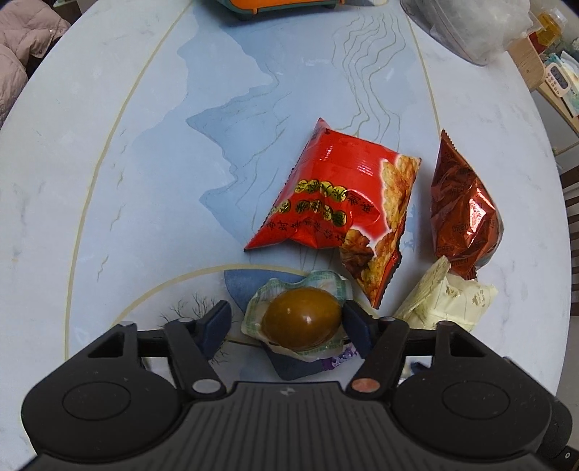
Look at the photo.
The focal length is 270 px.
<question>If you swept your eyes up from the bottom edge of the picture, which of the brown marinated egg seen at (x=302, y=317) or the copper-brown foil pouch would you come to first?
[1] the copper-brown foil pouch
[2] the brown marinated egg</question>
<answer>2</answer>
<question>If you scatter-plot the objects' pixel coordinates on matplotlib's default y-up axes without inverting them, which of the brown marinated egg seen at (x=302, y=317) or the copper-brown foil pouch is plotted higher?
[1] the copper-brown foil pouch
[2] the brown marinated egg</question>
<answer>2</answer>
<question>Splitting the image with a vertical line between the copper-brown foil pouch and the brown marinated egg seen at (x=302, y=317), is the brown marinated egg seen at (x=302, y=317) in the left or right part?
[1] left
[2] right</question>
<answer>1</answer>
<question>If the photo were cut vertically halfway between the copper-brown foil pouch and the brown marinated egg seen at (x=302, y=317), would the copper-brown foil pouch be on the right or left piece?
[1] left
[2] right</question>
<answer>2</answer>
